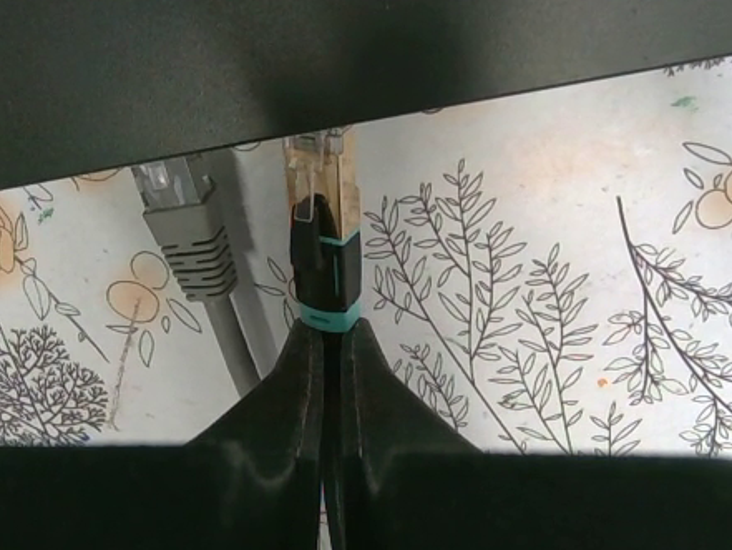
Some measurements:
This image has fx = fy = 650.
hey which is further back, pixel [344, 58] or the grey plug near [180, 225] grey plug near [180, 225]
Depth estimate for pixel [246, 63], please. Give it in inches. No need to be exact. 4
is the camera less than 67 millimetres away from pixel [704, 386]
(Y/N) N.
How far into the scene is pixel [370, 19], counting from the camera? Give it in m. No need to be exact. 0.10
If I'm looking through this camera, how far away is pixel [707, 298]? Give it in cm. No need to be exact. 14
